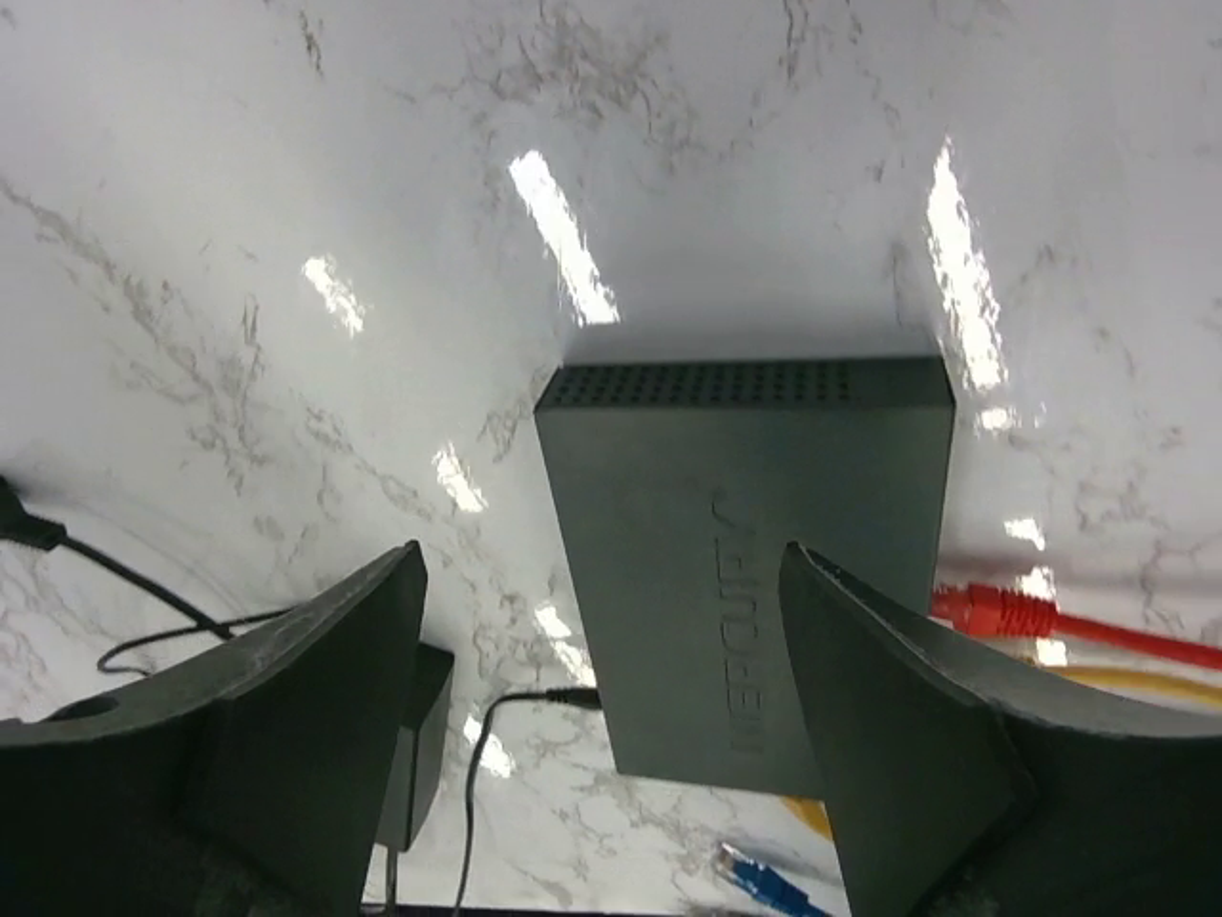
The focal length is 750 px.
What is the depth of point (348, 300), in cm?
21.4
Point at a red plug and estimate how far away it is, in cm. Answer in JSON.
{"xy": [978, 608], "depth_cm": 20.4}
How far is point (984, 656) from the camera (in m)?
0.090
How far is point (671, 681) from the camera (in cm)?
23.8
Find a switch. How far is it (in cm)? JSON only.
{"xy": [764, 554], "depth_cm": 19.9}
